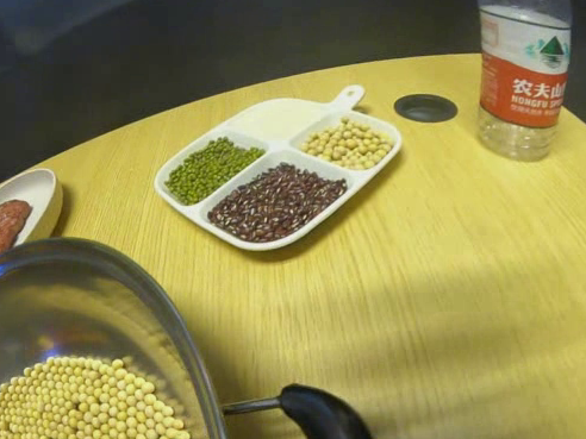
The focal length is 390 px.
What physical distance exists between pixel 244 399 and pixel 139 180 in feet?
0.867

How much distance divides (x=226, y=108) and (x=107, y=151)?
0.517 feet

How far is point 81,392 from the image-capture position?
178 mm

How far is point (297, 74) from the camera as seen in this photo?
1.503 feet

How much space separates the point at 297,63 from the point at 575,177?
13.75 inches

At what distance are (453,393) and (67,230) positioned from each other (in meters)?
0.346

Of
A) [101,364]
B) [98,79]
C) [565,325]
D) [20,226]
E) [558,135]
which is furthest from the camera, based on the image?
[98,79]

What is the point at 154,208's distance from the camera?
302mm

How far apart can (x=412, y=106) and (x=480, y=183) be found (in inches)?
5.21

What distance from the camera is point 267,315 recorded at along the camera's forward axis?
19.6 centimetres

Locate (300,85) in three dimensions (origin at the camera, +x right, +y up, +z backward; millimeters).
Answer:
(11, 181, -426)

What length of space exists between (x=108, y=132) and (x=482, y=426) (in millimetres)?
549

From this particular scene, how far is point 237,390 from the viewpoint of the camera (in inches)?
6.54

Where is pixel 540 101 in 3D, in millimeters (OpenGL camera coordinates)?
(161, 97, -203)

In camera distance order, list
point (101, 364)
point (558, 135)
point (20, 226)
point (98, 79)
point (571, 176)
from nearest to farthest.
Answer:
point (101, 364)
point (571, 176)
point (558, 135)
point (20, 226)
point (98, 79)

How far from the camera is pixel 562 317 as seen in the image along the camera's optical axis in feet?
0.502

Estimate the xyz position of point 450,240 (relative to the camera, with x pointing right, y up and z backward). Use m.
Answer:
(0.090, -0.011, -0.206)

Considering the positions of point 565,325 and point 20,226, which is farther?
point 20,226

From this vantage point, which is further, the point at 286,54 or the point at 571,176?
the point at 286,54

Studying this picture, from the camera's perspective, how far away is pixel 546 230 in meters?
0.196

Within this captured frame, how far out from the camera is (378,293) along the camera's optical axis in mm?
191

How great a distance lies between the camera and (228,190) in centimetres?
26.4

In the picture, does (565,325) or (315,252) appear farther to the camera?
(315,252)
